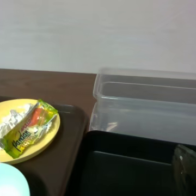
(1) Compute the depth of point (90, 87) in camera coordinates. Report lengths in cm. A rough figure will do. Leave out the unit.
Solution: 53
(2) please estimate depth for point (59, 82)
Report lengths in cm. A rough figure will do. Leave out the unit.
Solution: 55
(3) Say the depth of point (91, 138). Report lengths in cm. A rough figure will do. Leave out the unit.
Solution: 31
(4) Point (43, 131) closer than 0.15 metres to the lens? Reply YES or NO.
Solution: NO
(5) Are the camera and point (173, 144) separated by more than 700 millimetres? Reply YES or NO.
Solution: NO
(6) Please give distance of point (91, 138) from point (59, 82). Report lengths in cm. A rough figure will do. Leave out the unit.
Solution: 29
